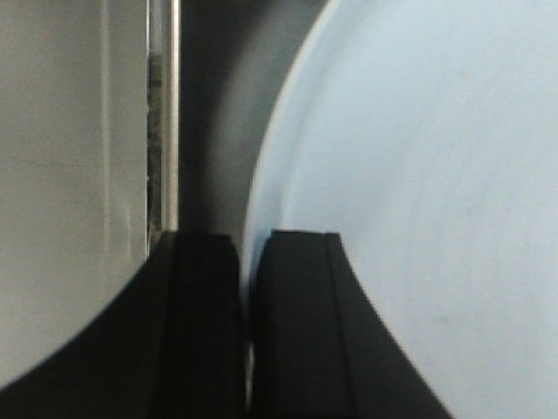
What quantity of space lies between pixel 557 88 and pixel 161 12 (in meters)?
0.090

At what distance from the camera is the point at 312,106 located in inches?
5.22

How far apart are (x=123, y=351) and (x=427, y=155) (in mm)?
89

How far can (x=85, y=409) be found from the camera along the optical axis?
0.065 metres

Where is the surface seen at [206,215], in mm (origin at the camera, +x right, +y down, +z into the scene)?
(-15, 1, 135)

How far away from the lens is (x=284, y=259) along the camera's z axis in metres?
0.106

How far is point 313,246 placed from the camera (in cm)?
11.1

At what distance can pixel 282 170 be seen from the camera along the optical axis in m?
0.132

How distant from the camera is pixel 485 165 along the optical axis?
14.9cm

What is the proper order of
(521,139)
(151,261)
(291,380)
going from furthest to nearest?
(521,139) > (151,261) > (291,380)

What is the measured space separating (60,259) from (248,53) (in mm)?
804

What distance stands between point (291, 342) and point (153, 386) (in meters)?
0.021

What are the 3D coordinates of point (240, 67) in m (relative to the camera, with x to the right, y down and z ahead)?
(-0.008, -0.029, 0.129)

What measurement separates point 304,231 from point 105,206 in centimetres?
78.0

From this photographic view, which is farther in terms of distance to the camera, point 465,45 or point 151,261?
point 465,45

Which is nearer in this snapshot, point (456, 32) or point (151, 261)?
point (151, 261)

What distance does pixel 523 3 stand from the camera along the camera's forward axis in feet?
0.464

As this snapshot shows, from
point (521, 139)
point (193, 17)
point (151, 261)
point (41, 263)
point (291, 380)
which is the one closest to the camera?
point (291, 380)

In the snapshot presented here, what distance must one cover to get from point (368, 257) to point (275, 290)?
5.2 cm

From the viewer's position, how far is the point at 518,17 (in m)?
0.142

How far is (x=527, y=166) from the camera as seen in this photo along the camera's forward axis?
152 mm

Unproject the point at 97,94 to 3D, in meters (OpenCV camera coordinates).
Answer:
(-0.242, -0.152, 0.836)
